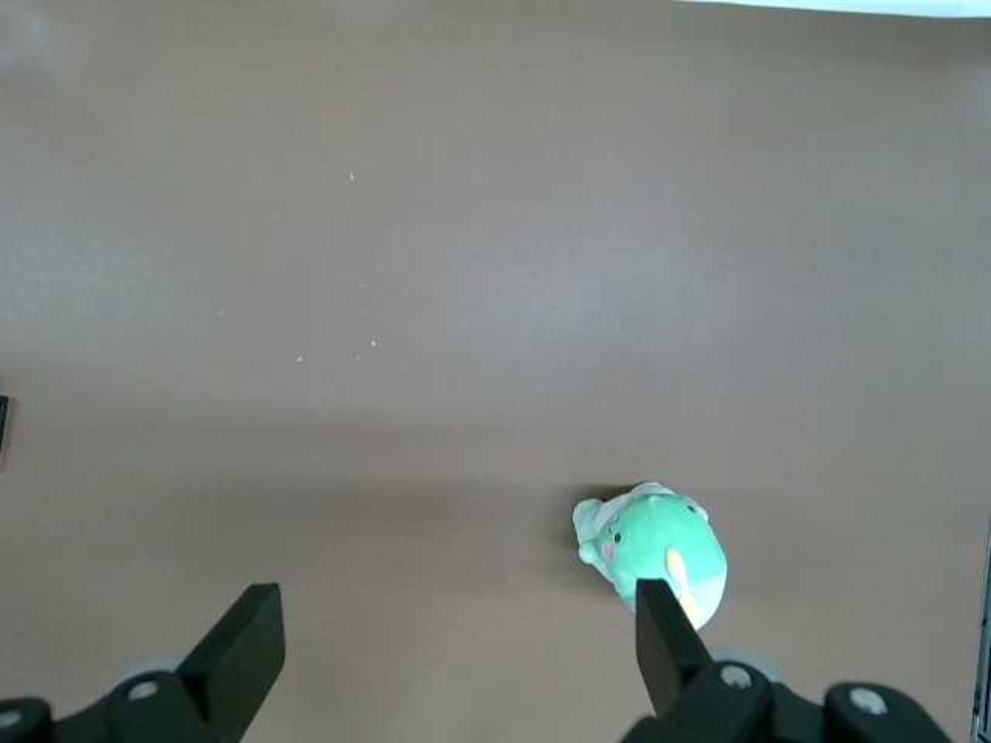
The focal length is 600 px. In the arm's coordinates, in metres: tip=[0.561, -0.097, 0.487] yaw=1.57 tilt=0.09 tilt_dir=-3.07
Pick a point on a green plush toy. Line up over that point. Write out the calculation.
Green plush toy: pixel (652, 548)
Spot straight below the gripper: (488, 416)
Offset right in the picture ≈ 0.135 m
Offset up in the picture ≈ -0.093 m
Picture right, in the arm's axes = (cos(yaw), sin(yaw)) = (cos(1.57), sin(1.57)) = (0.001, 1.000)
Picture up, in the arm's axes = (-sin(yaw), cos(yaw)) = (-1.000, 0.001)
Move = offset right × picture right + offset up × picture up = 0.135 × (0.001, 1.000) + (-0.093) × (-1.000, 0.001) = (0.093, 0.135) m
New position = tip + move = (0.561, -0.097) + (0.093, 0.135) = (0.654, 0.038) m
Length of the move = √(0.093² + 0.135²) = 0.164 m
Lined up before moving (within 0.02 m)? 0.164 ≥ 0.02, so no
